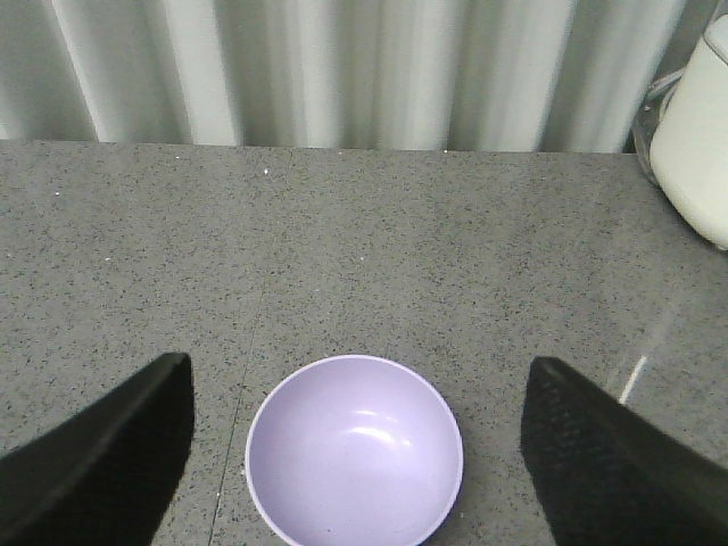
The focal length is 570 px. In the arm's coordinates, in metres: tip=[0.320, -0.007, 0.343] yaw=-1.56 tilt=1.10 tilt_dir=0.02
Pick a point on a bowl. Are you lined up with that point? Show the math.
Bowl: at (355, 449)
Going straight down, the gripper lands: below the picture
Error right in the picture ≈ 0.000 m
Error up in the picture ≈ 0.107 m
Picture right, in the arm's axes = (cos(yaw), sin(yaw)) = (cos(-1.56), sin(-1.56)) = (0.011, -1.000)
Picture up, in the arm's axes = (-sin(yaw), cos(yaw)) = (1.000, 0.011)
Move = error right × picture right + error up × picture up = 0.000 × (0.011, -1.000) + 0.107 × (1.000, 0.011) = (0.107, 0.001) m
Target = tip + move = (0.320, -0.007) + (0.107, 0.001) = (0.427, -0.006) m
Length of the move = √(0.107² + 0.001²) = 0.107 m
Lined up (within 0.02 m)? 0.107 ≥ 0.02, so no
